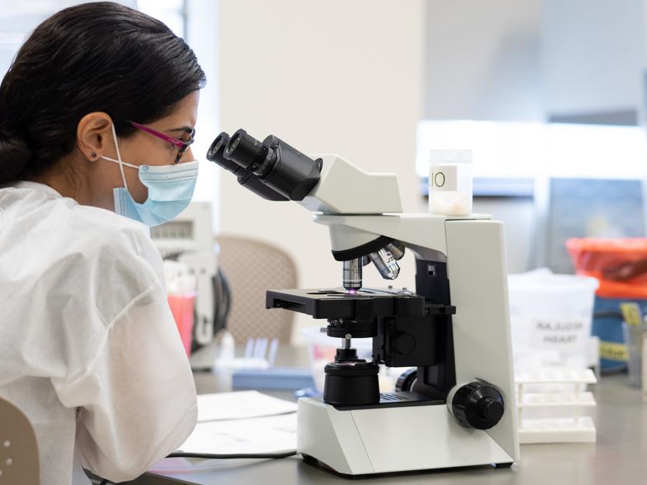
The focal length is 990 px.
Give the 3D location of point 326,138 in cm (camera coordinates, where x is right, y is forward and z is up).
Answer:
(1, 389, 41)

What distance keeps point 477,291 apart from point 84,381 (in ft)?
1.69

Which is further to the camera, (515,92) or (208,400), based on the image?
(515,92)

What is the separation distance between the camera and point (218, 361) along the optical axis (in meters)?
2.13

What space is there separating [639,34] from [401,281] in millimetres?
2689

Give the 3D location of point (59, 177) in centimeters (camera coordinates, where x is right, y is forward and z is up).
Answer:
(-35, 132, 9)

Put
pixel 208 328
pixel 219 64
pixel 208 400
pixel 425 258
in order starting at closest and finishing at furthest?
pixel 425 258, pixel 208 400, pixel 208 328, pixel 219 64

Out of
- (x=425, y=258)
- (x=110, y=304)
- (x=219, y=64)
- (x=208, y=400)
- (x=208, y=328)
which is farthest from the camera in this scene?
(x=219, y=64)

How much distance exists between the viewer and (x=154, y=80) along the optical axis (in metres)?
1.30

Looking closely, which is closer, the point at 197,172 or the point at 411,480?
the point at 411,480

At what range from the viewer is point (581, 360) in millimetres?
1878

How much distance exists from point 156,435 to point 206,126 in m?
2.97

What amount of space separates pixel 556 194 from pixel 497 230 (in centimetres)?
275

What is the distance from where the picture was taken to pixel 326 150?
3912 millimetres

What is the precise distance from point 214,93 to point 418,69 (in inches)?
32.1

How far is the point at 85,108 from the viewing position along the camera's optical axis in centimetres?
126

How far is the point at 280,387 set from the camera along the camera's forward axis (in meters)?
1.85

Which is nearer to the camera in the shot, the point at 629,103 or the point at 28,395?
the point at 28,395

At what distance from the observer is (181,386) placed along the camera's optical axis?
3.83 feet

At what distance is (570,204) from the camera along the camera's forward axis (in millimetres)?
3908

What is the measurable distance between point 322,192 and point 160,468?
16.1 inches

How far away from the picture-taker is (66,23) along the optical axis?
1252 millimetres

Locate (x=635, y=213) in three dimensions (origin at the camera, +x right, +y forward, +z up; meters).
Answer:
(1.22, 3.87, 0.11)
